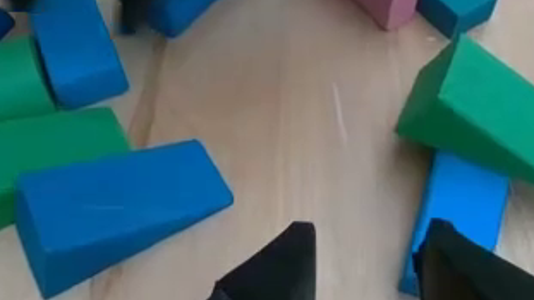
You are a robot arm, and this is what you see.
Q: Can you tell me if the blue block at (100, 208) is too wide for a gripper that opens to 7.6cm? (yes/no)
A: No
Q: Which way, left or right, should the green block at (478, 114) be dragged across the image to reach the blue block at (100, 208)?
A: Left
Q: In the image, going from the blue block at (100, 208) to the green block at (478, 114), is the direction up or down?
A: Up
